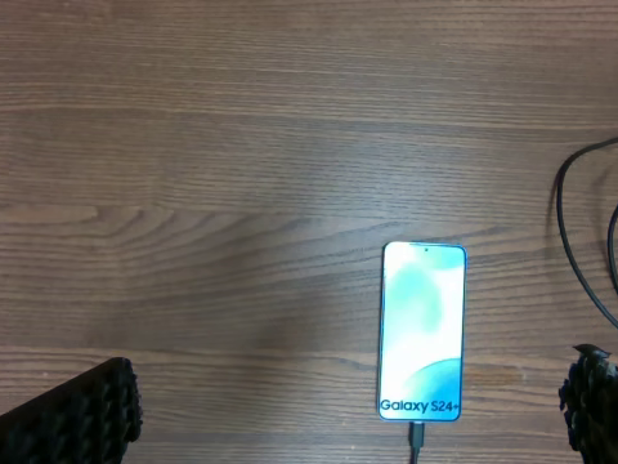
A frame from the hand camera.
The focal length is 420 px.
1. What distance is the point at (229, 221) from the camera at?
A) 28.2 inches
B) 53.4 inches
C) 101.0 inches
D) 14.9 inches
D
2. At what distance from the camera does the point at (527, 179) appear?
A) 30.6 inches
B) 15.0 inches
B
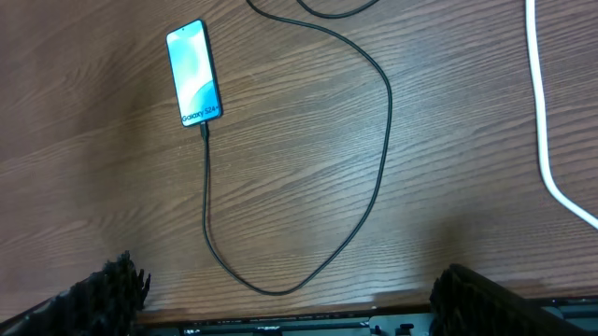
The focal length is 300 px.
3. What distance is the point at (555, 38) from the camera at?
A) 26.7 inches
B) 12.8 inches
B
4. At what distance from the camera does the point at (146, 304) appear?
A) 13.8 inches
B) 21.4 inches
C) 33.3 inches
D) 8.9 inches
B
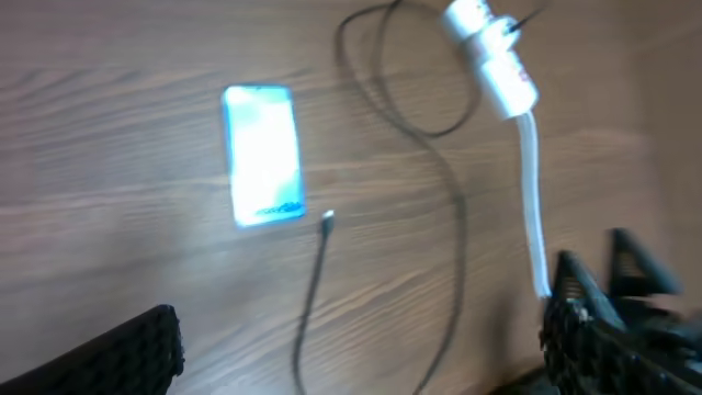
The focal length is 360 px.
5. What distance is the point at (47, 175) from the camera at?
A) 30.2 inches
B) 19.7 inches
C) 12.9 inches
C
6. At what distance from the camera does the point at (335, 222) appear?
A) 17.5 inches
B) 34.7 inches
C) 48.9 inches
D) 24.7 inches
A
